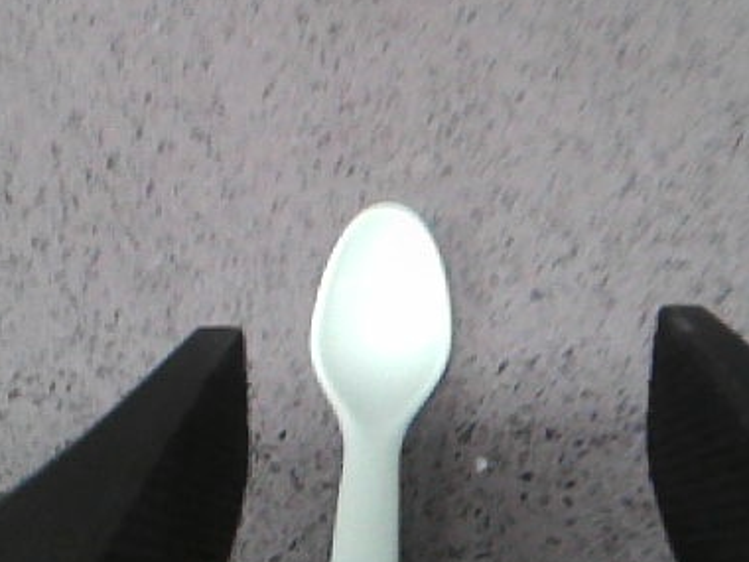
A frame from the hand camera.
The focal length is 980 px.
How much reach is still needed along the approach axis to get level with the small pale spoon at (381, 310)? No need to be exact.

about 0.11 m

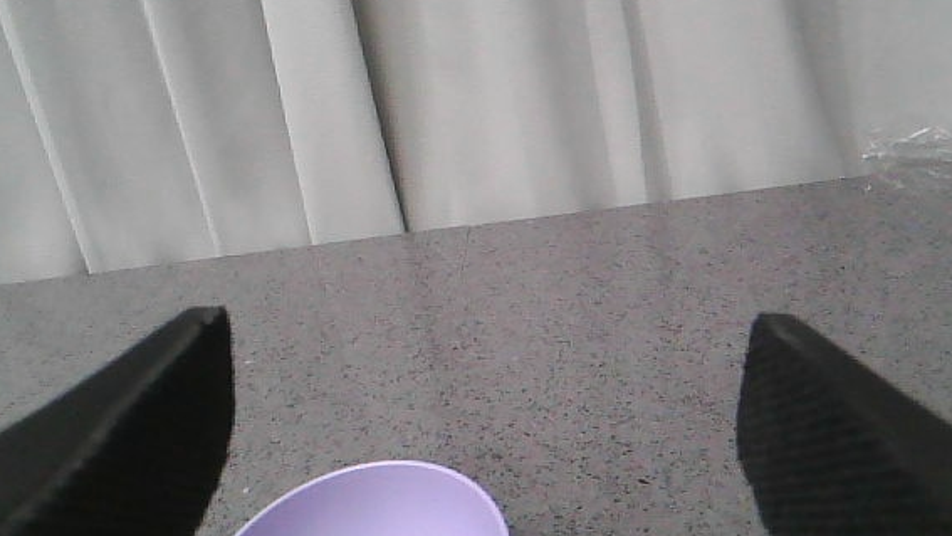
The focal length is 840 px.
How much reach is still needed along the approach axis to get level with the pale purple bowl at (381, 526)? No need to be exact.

about 0.21 m

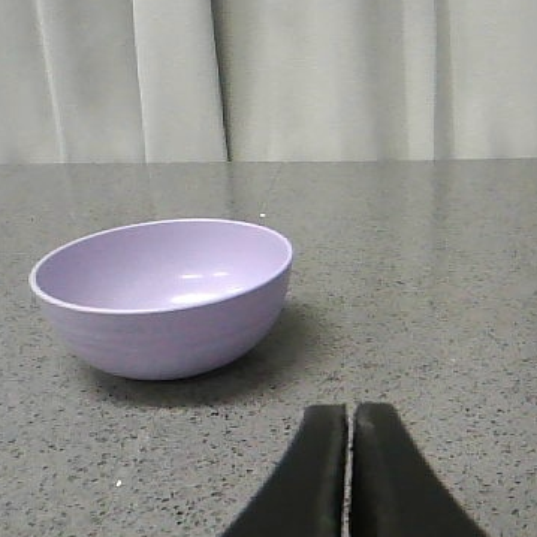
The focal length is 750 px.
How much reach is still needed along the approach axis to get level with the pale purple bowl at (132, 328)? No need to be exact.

about 0.20 m

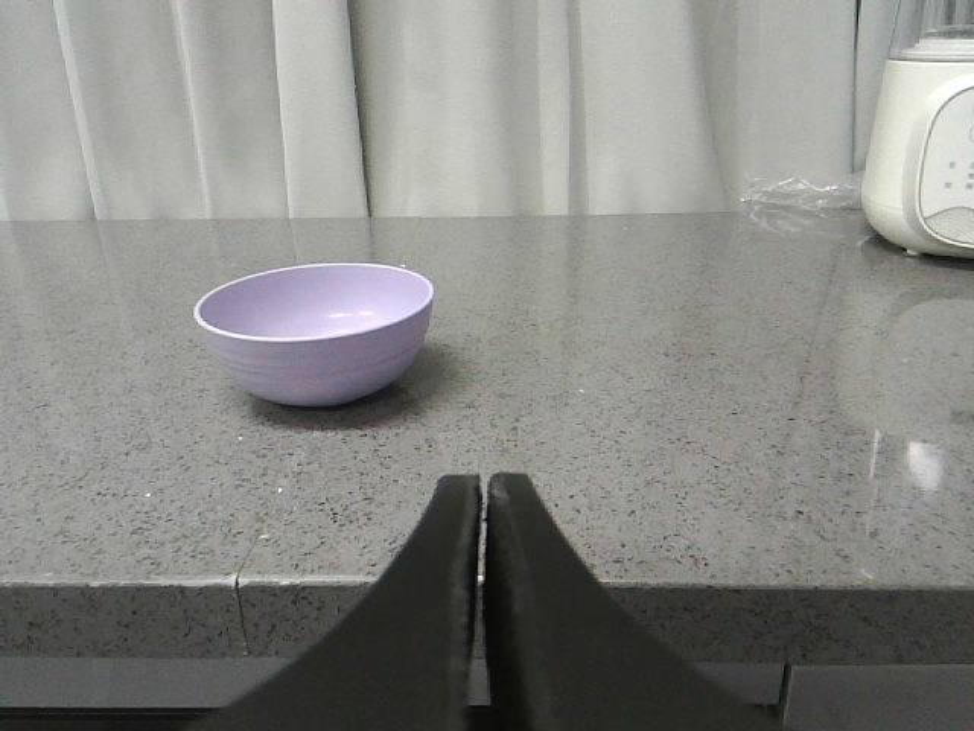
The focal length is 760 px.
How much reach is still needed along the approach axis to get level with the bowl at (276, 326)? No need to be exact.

about 0.35 m

